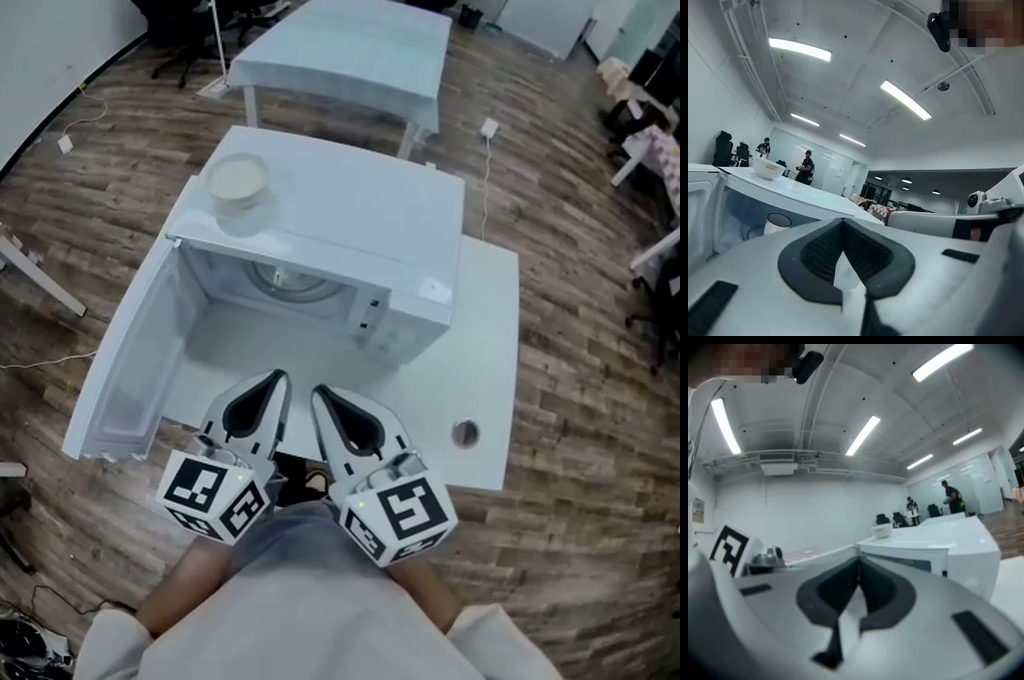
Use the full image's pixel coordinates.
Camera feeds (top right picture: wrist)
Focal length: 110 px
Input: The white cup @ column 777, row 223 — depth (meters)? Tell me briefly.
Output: It's roughly 0.26 metres from the lens.
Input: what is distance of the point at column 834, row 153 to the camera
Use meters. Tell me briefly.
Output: 5.37 metres or so.
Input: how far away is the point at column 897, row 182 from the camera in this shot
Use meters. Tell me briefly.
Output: 5.44 metres, roughly.
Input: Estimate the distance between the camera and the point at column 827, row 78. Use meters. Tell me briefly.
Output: The point at column 827, row 78 sits about 2.73 metres away.
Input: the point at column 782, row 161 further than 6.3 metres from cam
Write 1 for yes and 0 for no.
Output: 0
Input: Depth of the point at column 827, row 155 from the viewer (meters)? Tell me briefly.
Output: I'd estimate 5.25 metres.
